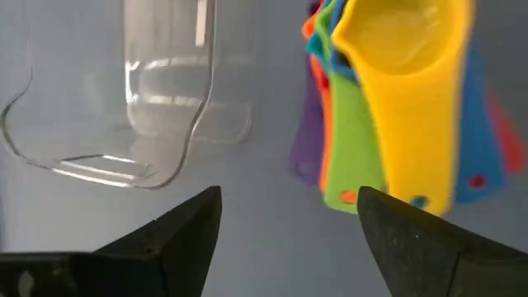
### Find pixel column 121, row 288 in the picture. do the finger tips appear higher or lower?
Higher

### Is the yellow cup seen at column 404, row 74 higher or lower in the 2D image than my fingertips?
Higher

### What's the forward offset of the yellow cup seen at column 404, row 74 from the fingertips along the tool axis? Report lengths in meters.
0.046 meters

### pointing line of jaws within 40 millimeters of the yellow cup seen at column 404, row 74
No

